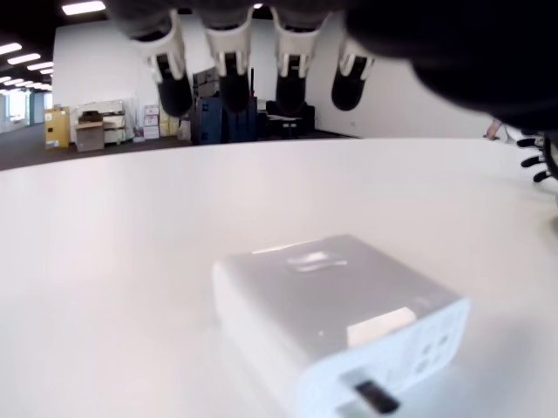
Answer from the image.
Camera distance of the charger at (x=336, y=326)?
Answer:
Maybe 0.085 m.
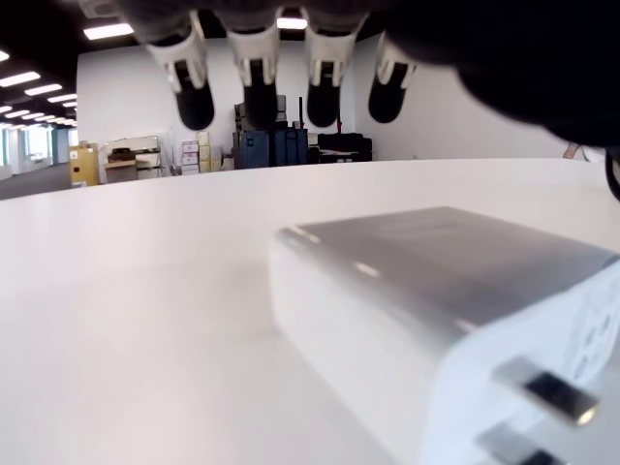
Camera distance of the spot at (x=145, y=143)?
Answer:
Maybe 4.852 m.
